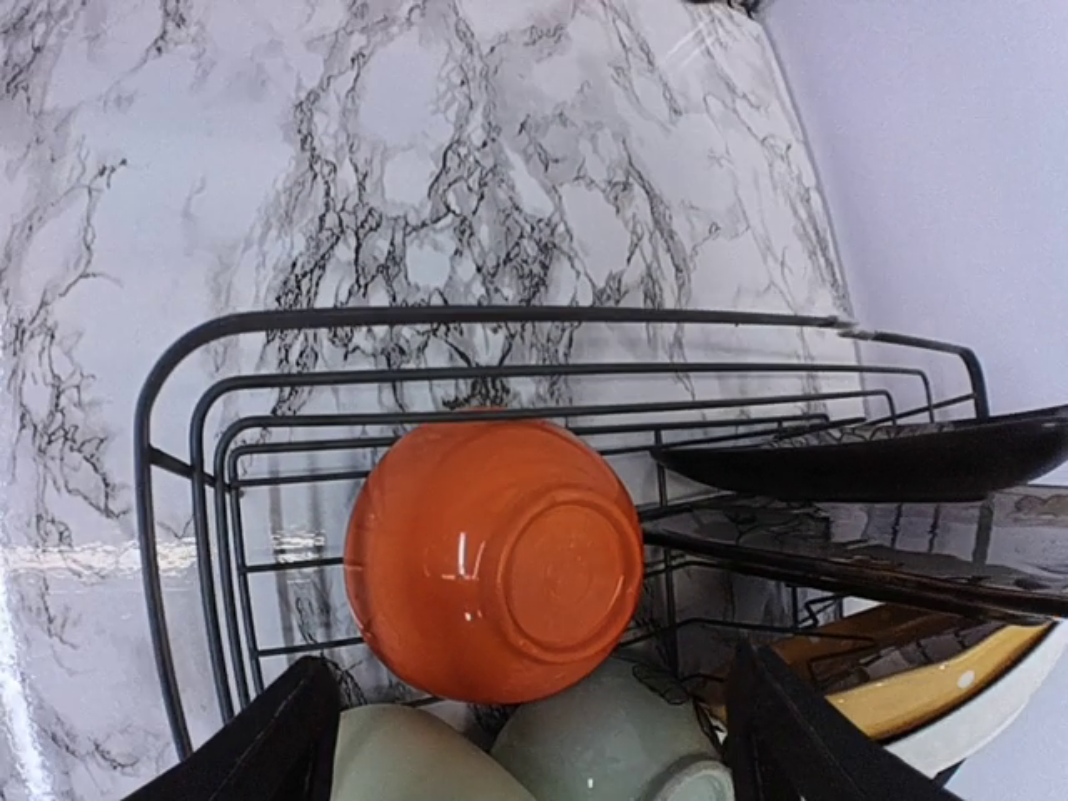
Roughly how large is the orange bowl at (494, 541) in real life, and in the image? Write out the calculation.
Physical size ~ 10.0 cm
Edge pixels: (346, 562), (641, 562)
Apparent size = 641 - 346 = 295 px
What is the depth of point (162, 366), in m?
0.187
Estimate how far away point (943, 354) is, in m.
0.362
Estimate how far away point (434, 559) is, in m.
0.165
